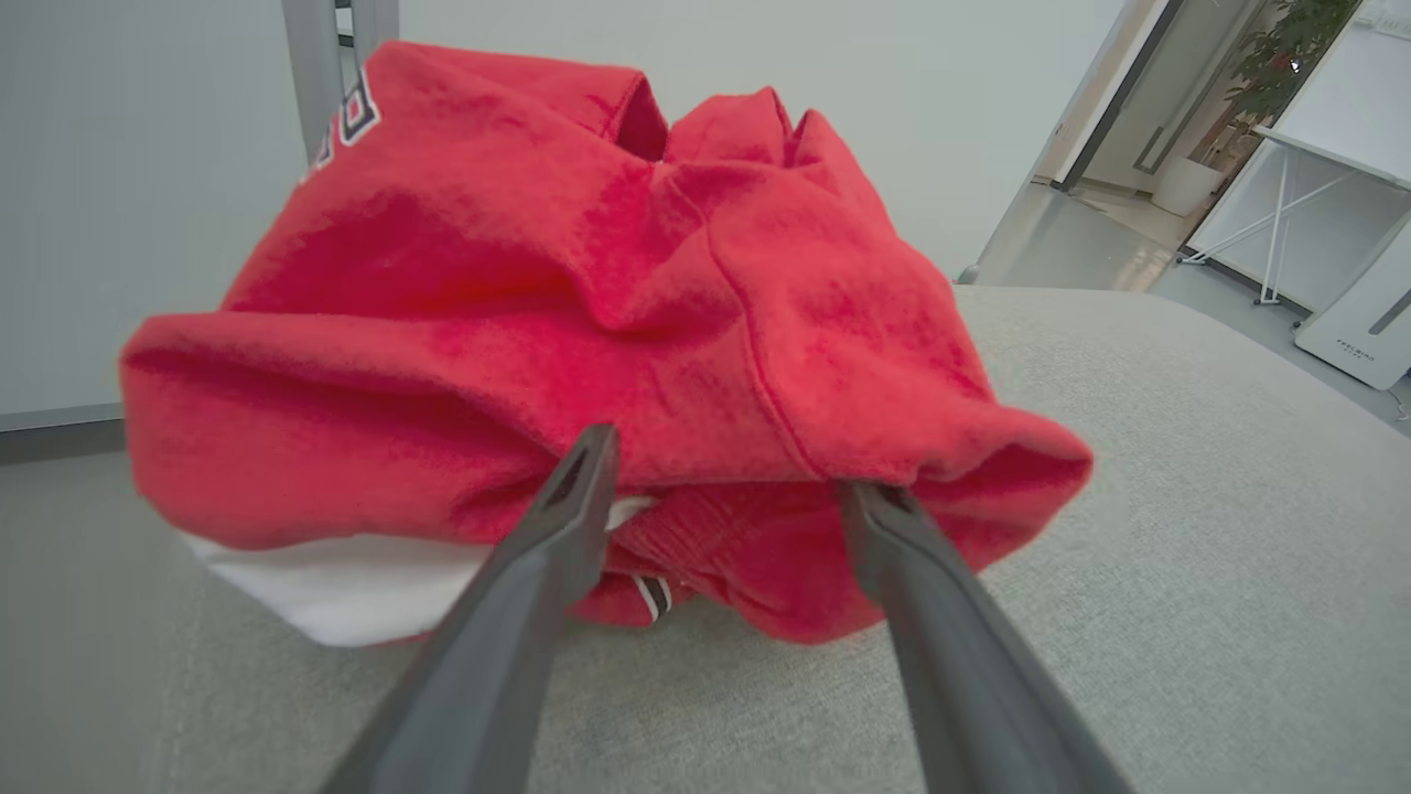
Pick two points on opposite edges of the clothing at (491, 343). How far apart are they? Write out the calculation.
Actual span ≈ 17.3 cm
Endpoints: (124, 346), (970, 340)
Span in pixels = √((970 - 124)² + (346 - 340)²) = 846 px
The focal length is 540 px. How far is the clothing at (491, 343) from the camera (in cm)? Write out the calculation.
Distance = focal length · actual span / span in pixels = 540 · 17.3 / 846 = 11.0 cm
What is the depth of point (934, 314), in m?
0.111
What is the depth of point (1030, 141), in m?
0.856
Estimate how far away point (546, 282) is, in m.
0.117
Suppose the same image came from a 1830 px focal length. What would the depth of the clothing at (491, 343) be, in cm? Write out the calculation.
Distance = focal length · actual span / span in pixels = 1830 · 17.3 / 846 = 37.4 cm
